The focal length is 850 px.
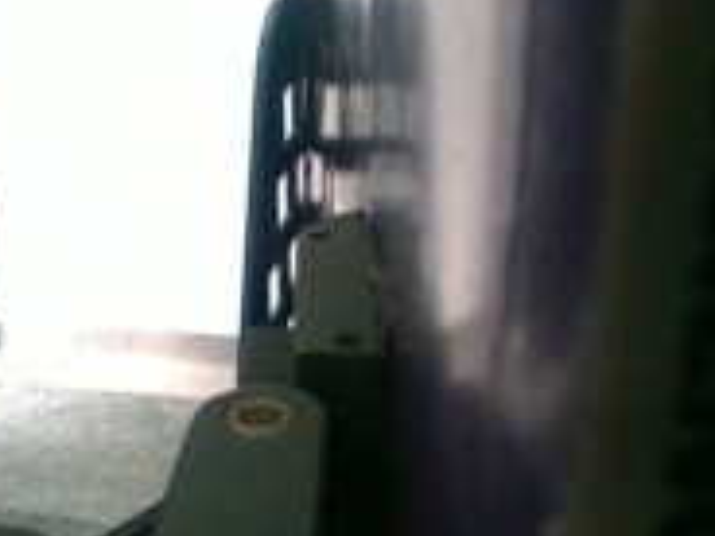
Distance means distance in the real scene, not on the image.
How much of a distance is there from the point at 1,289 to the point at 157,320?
35.4cm

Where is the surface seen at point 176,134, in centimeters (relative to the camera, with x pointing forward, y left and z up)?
(162.9, 35.3, 26.2)

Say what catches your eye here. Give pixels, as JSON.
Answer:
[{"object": "upright book", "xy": [674, 254]}]

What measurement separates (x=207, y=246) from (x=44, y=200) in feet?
1.17

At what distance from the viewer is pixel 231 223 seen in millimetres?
1688

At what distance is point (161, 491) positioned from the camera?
54.92 inches

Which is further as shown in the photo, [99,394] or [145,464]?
[99,394]

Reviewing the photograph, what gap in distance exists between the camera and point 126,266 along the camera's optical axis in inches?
69.37

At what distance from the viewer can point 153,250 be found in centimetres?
173.9

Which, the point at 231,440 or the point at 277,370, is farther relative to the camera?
the point at 277,370

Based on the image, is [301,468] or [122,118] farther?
[122,118]

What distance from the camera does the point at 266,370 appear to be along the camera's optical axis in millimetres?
96

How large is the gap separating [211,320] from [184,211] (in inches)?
9.58

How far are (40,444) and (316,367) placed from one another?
61.34 inches

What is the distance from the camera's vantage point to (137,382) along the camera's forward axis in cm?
171.7

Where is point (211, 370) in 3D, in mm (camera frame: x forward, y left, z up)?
(1764, 304, -213)

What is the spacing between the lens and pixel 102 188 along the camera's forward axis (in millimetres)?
1699

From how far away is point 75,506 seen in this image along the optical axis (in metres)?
1.35
